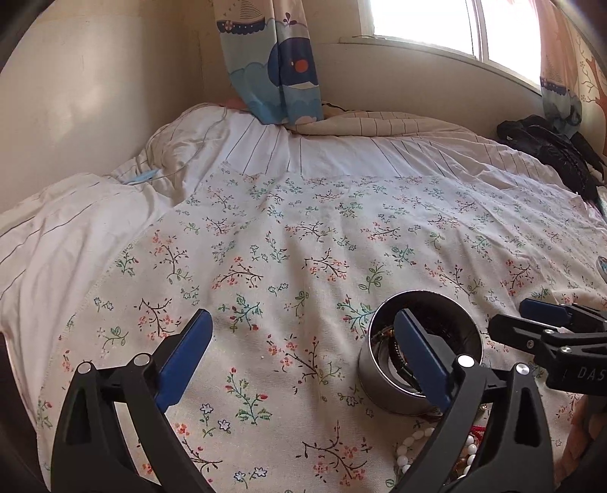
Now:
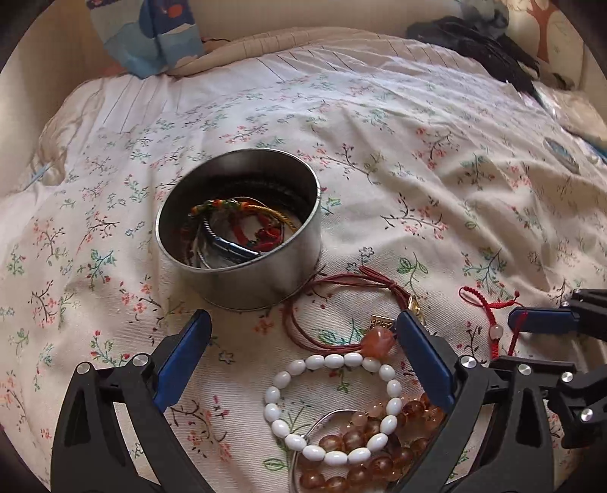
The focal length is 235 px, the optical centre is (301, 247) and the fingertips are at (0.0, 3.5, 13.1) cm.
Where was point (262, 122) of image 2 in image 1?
[395, 225]
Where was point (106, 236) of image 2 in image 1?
[253, 287]
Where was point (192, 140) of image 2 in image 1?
[331, 220]
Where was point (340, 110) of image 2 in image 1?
[455, 231]
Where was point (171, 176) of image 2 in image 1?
[319, 253]
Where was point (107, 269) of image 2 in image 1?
[255, 318]
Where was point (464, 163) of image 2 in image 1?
[534, 294]
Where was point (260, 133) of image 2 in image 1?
[394, 237]
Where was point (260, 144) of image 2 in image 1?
[395, 249]
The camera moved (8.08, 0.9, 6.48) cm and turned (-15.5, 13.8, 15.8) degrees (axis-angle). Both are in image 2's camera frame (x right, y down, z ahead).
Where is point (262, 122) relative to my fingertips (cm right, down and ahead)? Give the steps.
In image 1: (395, 225)
Lens distortion: too large to triangulate
Depth by eye ≈ 25.9 cm
Right of the camera ≈ -4.8 cm
Down from the camera ≈ -15.5 cm
Offset = (right, down, depth) - fingertips = (-4.8, -15.5, 25.9) - (0.0, 3.5, 13.1) = (-4.8, -19.0, 12.8) cm
Would closing now pinch that exact spot? no
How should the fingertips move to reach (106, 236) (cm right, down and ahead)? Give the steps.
In image 1: (253, 287)
Lens distortion: too large to triangulate
Depth by eye ≈ 16.5 cm
Right of the camera ≈ -18.5 cm
Down from the camera ≈ -1.0 cm
Offset = (right, down, depth) - fingertips = (-18.5, -1.0, 16.5) - (0.0, 3.5, 13.1) = (-18.5, -4.5, 3.4) cm
Would closing now pinch that exact spot? no
